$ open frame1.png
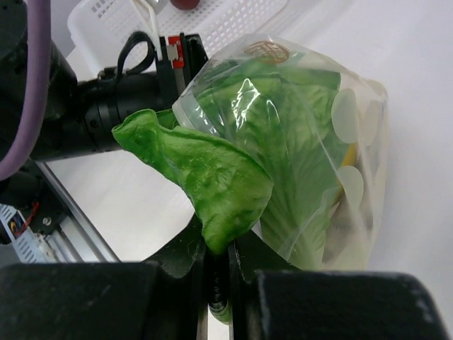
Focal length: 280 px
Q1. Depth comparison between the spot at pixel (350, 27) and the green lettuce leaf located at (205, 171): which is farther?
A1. the spot at pixel (350, 27)

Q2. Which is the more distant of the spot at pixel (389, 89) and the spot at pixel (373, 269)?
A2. the spot at pixel (389, 89)

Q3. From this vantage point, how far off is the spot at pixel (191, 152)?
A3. 8.7cm

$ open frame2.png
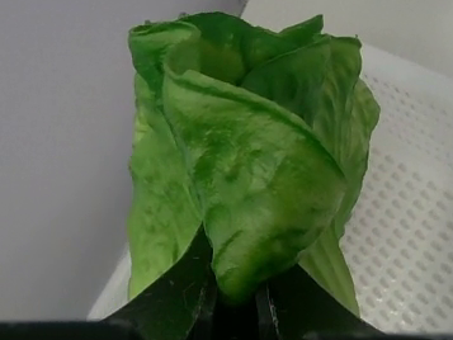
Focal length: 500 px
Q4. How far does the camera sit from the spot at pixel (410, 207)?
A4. 39.4cm

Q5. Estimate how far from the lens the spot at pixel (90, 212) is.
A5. 67.6cm

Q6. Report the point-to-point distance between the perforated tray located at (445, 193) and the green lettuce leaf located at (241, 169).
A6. 33.7cm

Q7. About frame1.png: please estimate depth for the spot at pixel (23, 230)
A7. 48.7cm

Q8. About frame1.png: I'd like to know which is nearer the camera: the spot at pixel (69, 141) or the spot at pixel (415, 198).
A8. the spot at pixel (69, 141)

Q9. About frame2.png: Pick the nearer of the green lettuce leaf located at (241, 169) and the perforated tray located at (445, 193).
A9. the green lettuce leaf

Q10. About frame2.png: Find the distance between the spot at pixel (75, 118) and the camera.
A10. 63.0cm

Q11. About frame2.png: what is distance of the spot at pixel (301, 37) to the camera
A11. 11.5cm

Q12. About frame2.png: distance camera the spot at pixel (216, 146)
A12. 8.9cm

